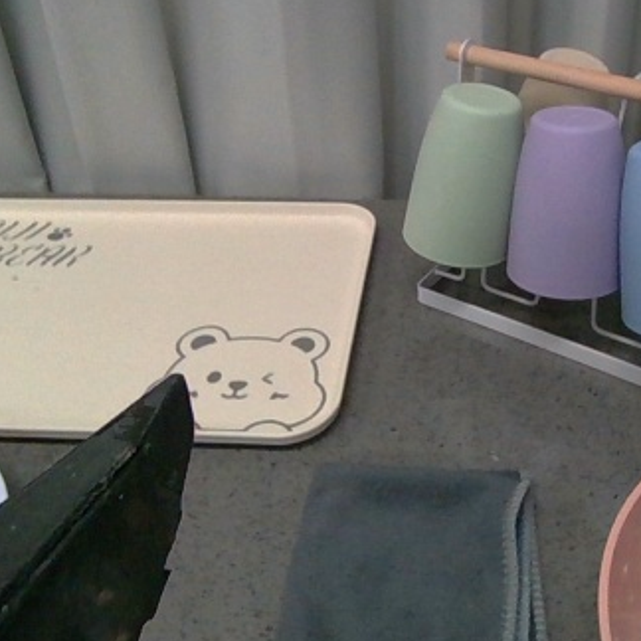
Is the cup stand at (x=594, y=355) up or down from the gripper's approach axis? down
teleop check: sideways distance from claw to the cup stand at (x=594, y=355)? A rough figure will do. 10 centimetres right
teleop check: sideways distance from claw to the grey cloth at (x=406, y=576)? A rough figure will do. 2 centimetres left
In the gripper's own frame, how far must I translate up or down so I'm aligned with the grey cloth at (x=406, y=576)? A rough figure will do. 27 centimetres down
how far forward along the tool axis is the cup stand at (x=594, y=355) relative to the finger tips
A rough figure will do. 34 centimetres
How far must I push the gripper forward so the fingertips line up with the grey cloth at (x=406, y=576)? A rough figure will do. 17 centimetres
